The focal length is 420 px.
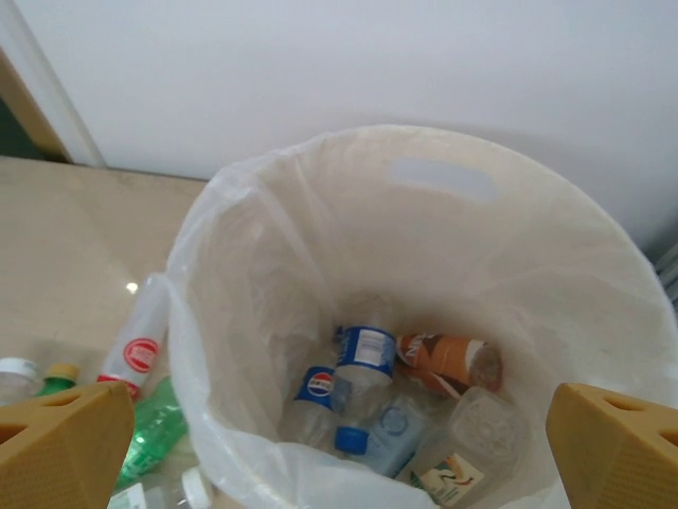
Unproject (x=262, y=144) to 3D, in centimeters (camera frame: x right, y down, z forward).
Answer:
(-11.3, -16.3, 63.5)

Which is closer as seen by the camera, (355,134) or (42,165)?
(355,134)

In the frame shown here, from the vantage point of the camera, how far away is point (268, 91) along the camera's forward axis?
1.837 ft

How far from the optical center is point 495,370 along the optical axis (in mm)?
384

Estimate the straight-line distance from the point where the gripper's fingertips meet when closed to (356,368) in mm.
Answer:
319

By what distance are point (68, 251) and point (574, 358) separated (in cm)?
64.3

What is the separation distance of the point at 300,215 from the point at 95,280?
39.9 centimetres

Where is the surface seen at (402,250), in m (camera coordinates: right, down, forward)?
(0.062, -0.001, 0.396)

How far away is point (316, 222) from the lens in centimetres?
34.3

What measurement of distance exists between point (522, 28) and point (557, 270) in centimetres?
28.9

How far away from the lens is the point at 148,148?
2.262 ft

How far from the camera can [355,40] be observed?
0.483 m

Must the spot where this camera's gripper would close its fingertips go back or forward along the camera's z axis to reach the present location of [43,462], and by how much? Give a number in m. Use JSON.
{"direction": "back", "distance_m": 0.025}

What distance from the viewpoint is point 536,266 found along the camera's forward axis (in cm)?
31.7

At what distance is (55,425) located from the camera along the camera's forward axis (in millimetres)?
71

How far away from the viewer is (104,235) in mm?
621

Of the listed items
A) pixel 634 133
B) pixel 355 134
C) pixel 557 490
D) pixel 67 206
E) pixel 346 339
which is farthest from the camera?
pixel 67 206

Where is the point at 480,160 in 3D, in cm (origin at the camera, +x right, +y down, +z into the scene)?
(10.6, -6.7, 30.6)

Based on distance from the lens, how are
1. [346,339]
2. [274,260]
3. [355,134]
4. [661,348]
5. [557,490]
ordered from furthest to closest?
[346,339], [274,260], [355,134], [661,348], [557,490]

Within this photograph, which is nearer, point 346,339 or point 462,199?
point 462,199

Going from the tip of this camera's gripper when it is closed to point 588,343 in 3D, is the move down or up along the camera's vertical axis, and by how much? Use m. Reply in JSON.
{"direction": "down", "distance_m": 0.026}

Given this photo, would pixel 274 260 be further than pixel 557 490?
Yes

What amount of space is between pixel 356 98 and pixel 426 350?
0.331 metres

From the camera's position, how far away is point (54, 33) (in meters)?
0.551

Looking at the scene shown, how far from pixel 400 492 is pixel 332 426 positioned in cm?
22.6

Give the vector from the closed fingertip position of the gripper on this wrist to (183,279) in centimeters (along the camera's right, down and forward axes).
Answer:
(-8.0, -2.0, 12.3)
